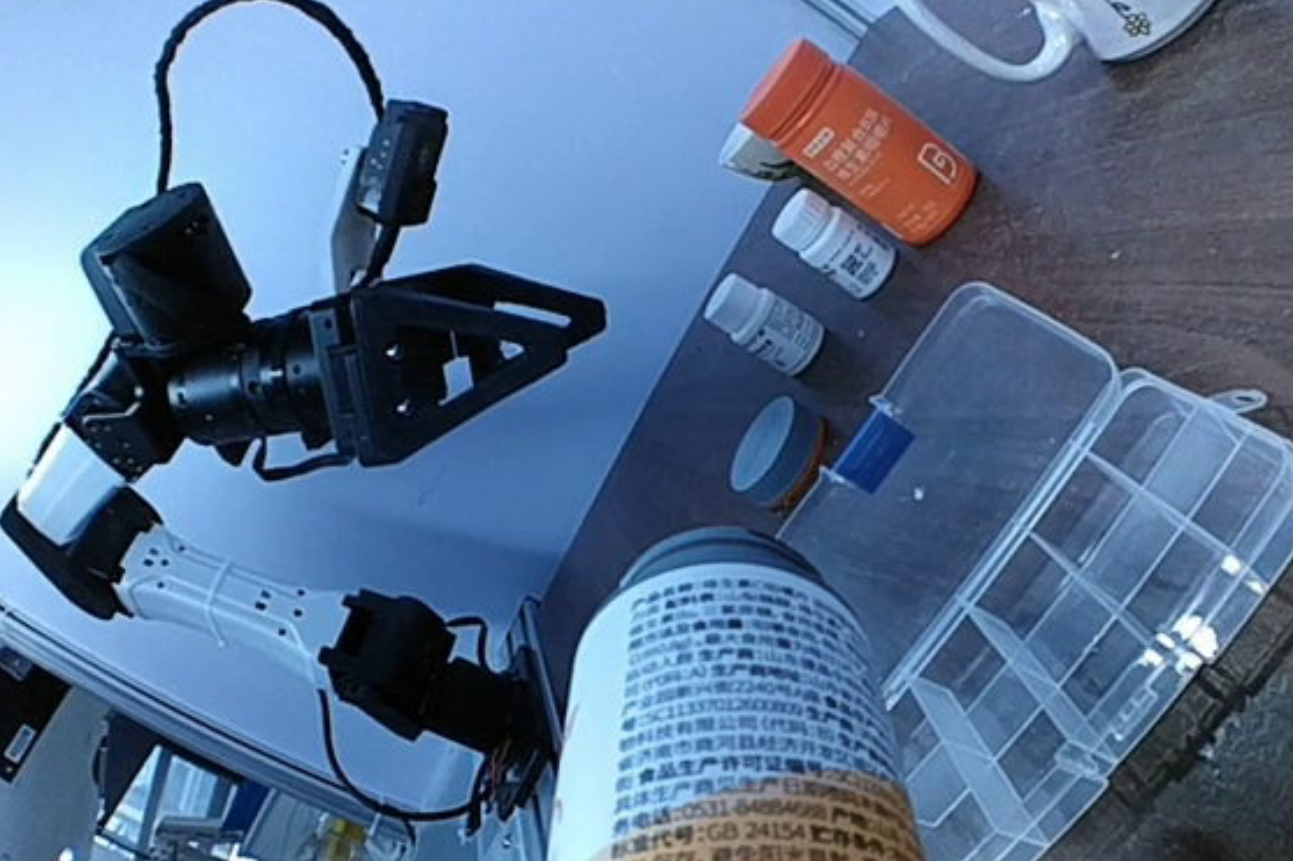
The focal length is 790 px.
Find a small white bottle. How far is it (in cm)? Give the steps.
Position in the image: (829, 240)
Opposite edges: (784, 206), (886, 280)
Size in the image = √((886 - 784)² + (280 - 206)²) = 126 px
Actual size ≈ 6.3 cm
Distance from the camera = focal length · actual size / size in the image = 790 · 6.3 / 126 = 39.5 cm
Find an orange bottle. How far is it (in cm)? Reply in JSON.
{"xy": [825, 117], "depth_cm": 31.1}
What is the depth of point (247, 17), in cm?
56.9
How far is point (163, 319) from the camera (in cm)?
26.9
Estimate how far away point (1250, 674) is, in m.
0.134
